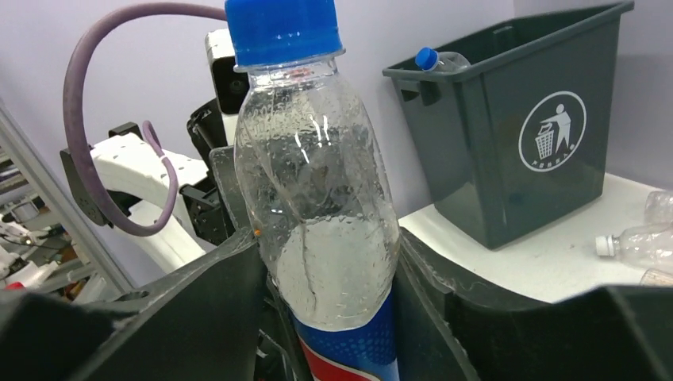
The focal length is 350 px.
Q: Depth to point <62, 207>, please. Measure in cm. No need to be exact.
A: 64 cm.
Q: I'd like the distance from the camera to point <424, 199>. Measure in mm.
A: 881 mm.
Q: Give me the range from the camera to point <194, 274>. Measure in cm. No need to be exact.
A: 9 cm.
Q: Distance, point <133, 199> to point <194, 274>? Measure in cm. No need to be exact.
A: 44 cm.
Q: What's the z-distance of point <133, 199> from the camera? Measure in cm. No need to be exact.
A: 46 cm.
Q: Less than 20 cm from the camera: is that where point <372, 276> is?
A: Yes.
